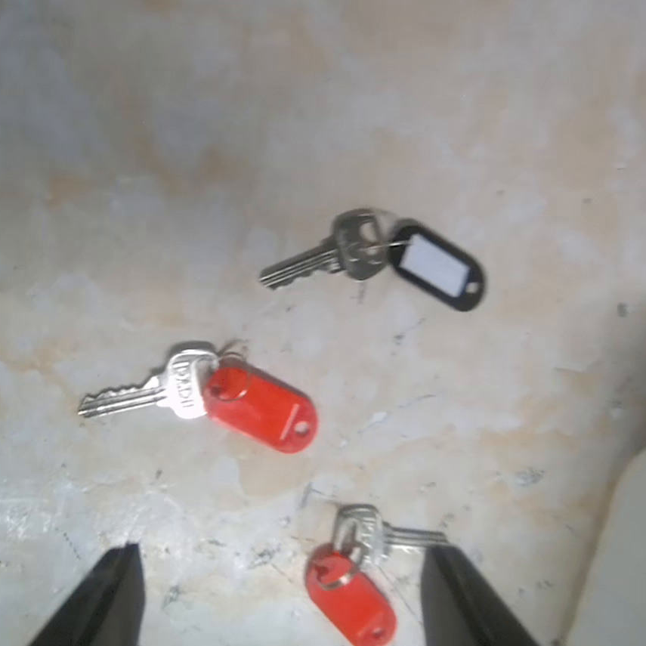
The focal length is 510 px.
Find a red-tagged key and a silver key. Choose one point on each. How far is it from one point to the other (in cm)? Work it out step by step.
Red-tagged key: at (342, 589), depth ≈ 20.6 cm
Silver key: at (176, 387), depth ≈ 19.1 cm
Offset across the image ≈ 10.2 cm
Depth offset = 20.6 − 19.1 = 1.5 cm
Total distance = √(offset across the image² + depth offset²) = √(10.2² + 1.5²) = 10.3 cm
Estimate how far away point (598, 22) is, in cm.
22.7
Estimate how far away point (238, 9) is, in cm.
19.1
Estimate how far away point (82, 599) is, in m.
0.077
